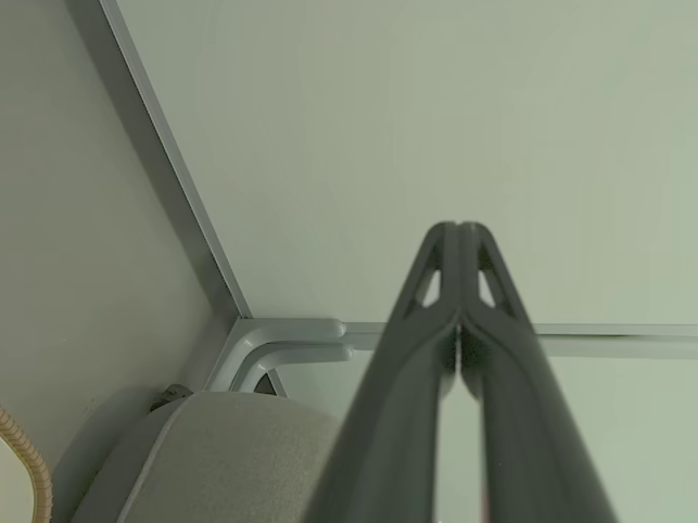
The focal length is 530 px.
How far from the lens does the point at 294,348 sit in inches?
38.54

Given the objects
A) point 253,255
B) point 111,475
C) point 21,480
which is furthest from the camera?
point 253,255

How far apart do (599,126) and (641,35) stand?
11.8 cm

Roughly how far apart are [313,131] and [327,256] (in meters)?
0.21

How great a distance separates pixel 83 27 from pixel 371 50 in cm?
40.1

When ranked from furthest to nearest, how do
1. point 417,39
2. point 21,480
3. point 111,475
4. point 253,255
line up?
point 253,255
point 111,475
point 417,39
point 21,480

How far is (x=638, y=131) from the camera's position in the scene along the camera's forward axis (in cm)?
61.8

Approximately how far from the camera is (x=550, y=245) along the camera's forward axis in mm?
756

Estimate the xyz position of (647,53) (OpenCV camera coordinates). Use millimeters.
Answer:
(344, -243, 558)

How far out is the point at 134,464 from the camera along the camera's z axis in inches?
28.19

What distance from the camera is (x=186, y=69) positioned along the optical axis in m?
0.69

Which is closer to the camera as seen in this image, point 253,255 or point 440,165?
point 440,165

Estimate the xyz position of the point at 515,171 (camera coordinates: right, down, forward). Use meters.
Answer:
(0.225, -0.122, 0.693)

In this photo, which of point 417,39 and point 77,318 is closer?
point 417,39

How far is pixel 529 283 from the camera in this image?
80.6cm

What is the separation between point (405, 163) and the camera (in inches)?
28.24

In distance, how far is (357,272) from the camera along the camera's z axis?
0.86m

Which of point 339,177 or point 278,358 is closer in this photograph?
point 339,177

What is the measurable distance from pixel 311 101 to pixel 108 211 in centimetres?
33.1

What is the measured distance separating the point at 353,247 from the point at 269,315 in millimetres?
221

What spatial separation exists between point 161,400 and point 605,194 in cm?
73.7

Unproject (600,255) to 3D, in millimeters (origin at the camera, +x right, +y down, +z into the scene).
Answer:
(377, -9, 747)

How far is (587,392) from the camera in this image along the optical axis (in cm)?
90.8
